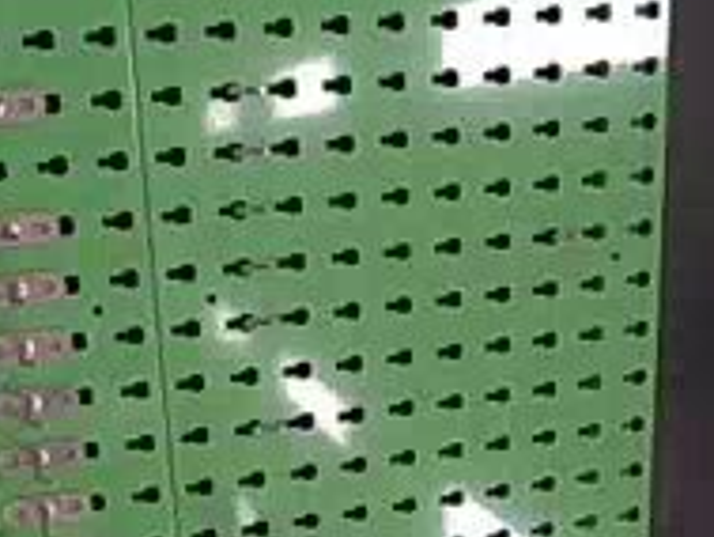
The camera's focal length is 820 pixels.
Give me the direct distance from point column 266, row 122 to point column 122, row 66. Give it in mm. 129 mm
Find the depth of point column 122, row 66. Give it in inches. 25.8 in
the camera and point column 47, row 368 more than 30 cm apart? Yep
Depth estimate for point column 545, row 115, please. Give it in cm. 79.3 cm
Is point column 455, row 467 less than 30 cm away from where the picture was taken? Nope
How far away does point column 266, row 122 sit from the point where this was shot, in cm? 70.3 cm
